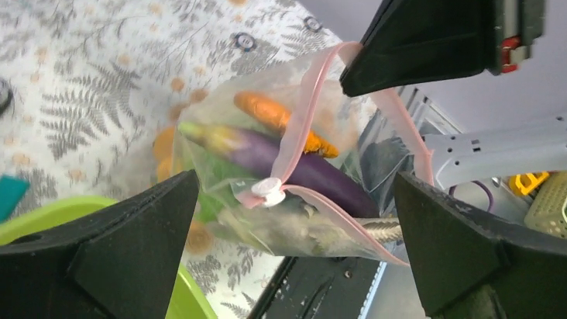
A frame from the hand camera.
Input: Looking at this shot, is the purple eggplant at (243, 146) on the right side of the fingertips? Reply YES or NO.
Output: NO
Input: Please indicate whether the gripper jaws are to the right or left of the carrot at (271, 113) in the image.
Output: right
